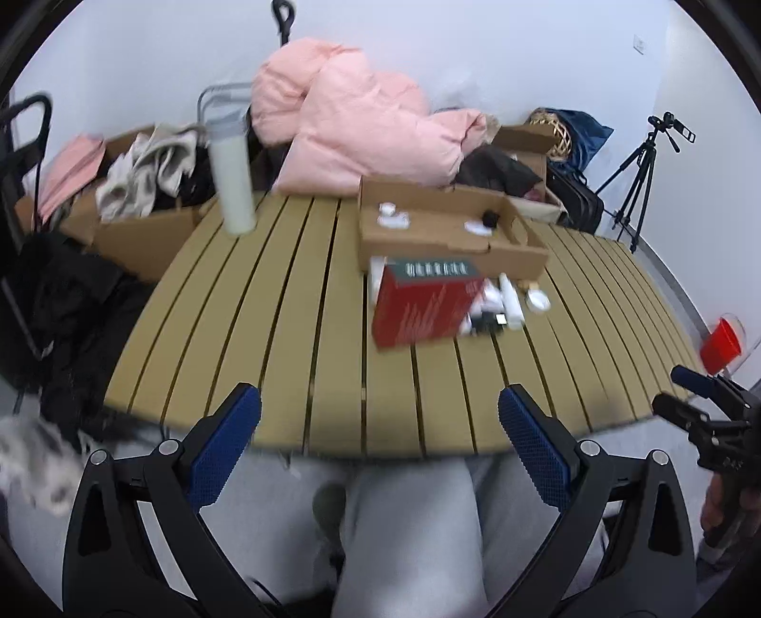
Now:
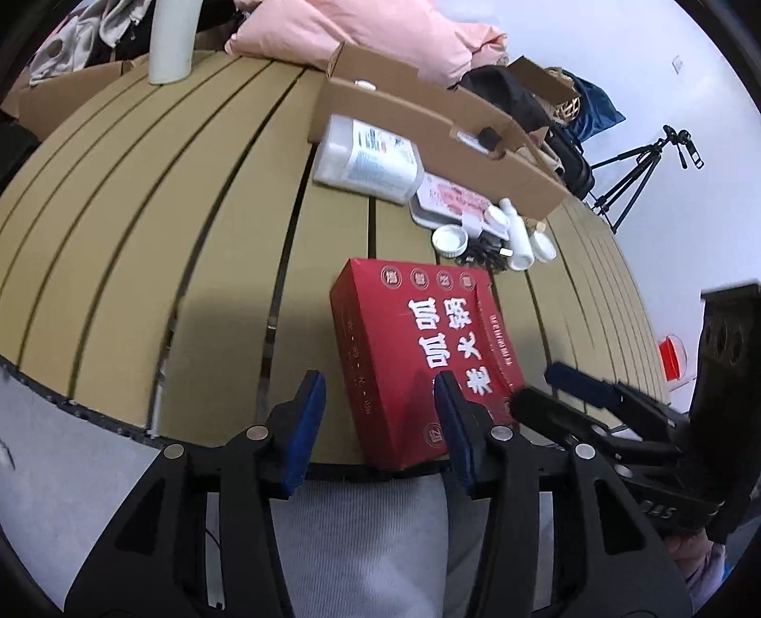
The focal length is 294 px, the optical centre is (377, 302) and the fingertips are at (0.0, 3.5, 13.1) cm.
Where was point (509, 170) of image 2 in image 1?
[497, 256]
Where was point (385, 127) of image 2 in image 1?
[406, 258]
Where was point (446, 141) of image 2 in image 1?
[448, 253]
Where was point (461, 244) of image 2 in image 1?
[468, 327]
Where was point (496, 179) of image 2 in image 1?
[490, 264]
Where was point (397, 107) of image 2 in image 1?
[410, 243]
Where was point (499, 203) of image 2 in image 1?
[498, 278]
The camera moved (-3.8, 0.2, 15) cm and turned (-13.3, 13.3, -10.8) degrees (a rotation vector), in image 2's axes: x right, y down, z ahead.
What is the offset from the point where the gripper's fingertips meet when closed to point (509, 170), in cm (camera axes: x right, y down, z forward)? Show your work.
In image 1: (497, 256)
Lens distortion: too large to triangulate
Estimated depth ≈ 26.6 cm
Right of the camera ≈ 14.0 cm
Down from the camera ≈ -14.0 cm
Offset = (right, down, depth) - fingertips = (14.0, -14.0, 26.6) - (0.0, 3.5, 13.1) = (14.0, -17.5, 13.5) cm
Would the fingertips close on that exact spot? no
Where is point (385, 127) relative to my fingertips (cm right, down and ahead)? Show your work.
In image 1: (406, 258)
Lens distortion: too large to triangulate
Estimated depth ≈ 22.9 cm
Right of the camera ≈ 0.8 cm
Down from the camera ≈ -15.7 cm
Offset = (right, down, depth) - fingertips = (0.8, -15.7, 22.9) - (0.0, 3.5, 13.1) = (0.8, -19.2, 9.8) cm
Would the fingertips close on that exact spot? no
